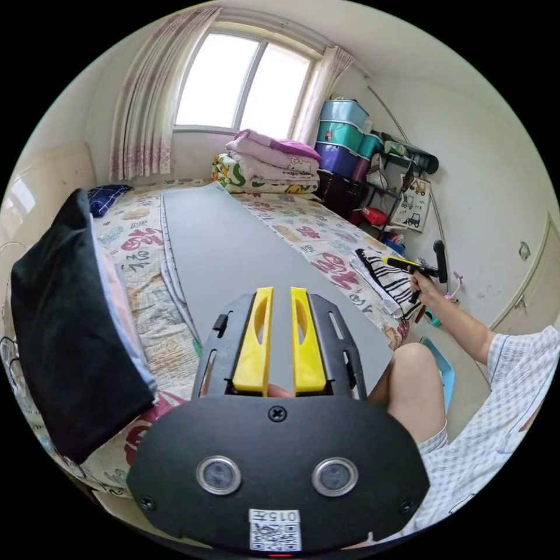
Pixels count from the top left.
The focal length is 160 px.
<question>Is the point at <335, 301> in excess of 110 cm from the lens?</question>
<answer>No.</answer>
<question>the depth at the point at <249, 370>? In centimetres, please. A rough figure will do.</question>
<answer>7 cm from the camera.</answer>
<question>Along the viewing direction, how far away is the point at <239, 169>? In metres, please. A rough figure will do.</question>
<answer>Around 1.03 m.</answer>
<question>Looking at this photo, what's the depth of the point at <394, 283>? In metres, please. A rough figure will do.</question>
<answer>Its depth is about 0.64 m.</answer>
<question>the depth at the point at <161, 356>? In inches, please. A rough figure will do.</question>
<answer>The depth is 11 in.</answer>
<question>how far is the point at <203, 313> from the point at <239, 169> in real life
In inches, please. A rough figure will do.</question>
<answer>My estimate is 45 in.</answer>
